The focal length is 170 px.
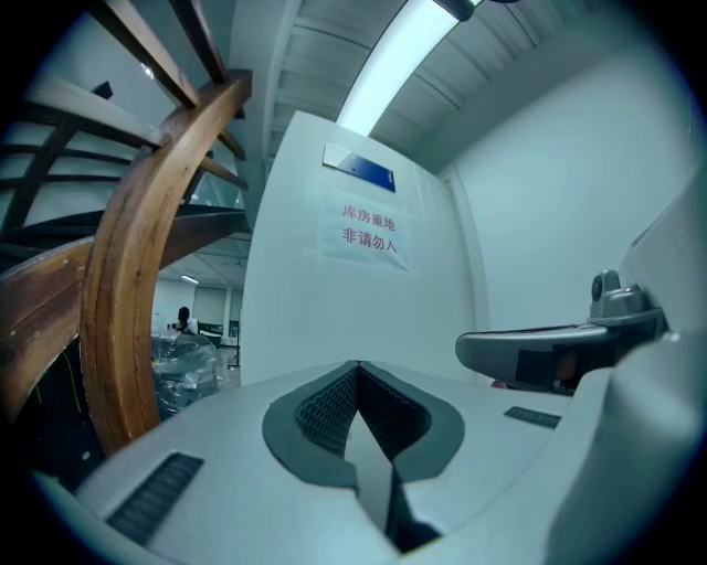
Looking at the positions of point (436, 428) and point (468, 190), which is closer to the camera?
point (436, 428)

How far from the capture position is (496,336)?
2.96 inches

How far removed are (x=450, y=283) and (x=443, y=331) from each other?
0.195 metres

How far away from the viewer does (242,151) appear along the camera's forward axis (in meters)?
0.820

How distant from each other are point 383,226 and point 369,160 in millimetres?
280

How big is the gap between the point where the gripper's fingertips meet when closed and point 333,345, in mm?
275

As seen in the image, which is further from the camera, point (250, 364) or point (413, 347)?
point (413, 347)

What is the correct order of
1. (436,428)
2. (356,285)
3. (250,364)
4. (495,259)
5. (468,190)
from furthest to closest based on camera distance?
(468,190) → (495,259) → (356,285) → (250,364) → (436,428)

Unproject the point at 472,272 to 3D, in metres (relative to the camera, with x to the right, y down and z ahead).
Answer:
(0.550, -0.045, 0.692)

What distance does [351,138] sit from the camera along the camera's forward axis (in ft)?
1.717

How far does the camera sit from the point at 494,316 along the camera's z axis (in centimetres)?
58.4

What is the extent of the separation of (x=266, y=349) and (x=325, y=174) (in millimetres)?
478

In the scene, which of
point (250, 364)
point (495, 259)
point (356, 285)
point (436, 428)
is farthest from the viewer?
point (495, 259)

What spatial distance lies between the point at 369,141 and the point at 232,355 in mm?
4673

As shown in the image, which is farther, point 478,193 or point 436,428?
point 478,193

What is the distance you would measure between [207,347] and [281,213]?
1.034 metres

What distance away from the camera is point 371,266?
1.474ft

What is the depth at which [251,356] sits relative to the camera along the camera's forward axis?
0.924ft

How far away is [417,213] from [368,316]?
442mm

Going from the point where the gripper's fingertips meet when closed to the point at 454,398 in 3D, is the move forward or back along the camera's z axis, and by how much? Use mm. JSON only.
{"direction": "back", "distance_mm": 57}

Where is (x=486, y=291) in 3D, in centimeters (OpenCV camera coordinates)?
(57.9, 4.5, 62.5)

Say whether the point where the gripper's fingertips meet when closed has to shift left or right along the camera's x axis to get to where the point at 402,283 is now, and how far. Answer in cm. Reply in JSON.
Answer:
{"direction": "right", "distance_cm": 13.4}

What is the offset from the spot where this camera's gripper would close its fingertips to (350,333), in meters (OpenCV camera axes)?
(-0.019, 0.071, 0.277)

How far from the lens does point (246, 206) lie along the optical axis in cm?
142.3

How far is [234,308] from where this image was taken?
335.5 cm

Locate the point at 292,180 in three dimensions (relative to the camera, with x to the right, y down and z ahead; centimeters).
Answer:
(-16.7, -26.8, 38.6)

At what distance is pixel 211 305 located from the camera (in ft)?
10.327
